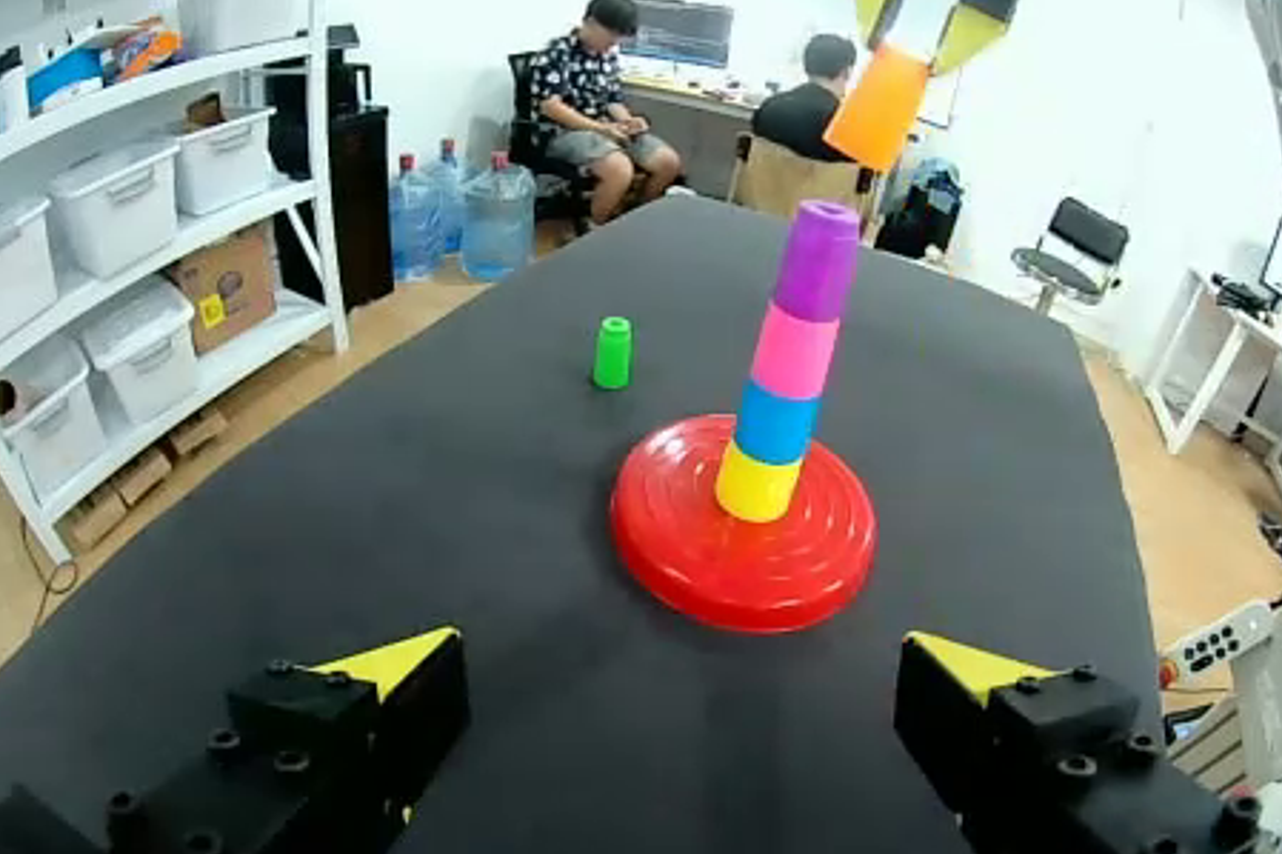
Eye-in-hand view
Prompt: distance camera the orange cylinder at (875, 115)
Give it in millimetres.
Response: 213

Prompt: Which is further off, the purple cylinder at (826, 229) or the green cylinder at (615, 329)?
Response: green cylinder

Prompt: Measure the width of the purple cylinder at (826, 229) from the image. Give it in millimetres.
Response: 33

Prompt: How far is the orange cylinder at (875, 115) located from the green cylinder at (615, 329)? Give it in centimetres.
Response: 28.7

